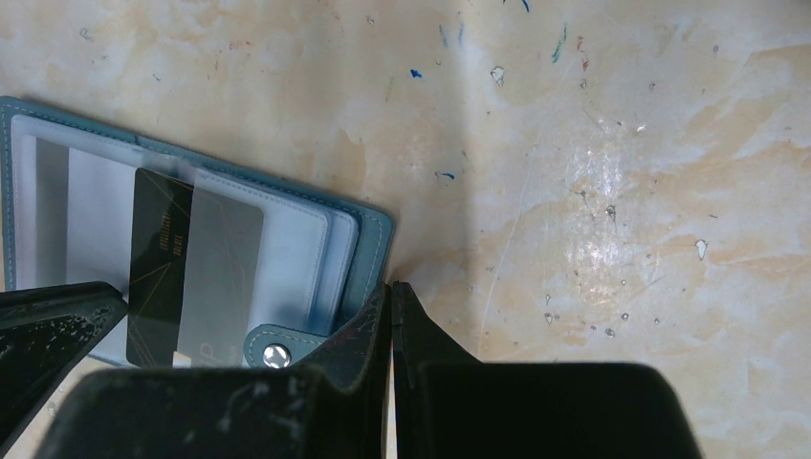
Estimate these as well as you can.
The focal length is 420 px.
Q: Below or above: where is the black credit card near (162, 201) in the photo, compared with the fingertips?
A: above
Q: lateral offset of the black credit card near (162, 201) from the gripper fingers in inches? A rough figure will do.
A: 3 in to the left
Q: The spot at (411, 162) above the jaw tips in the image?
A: yes
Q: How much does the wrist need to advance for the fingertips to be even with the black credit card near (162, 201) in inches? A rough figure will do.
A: 1 in
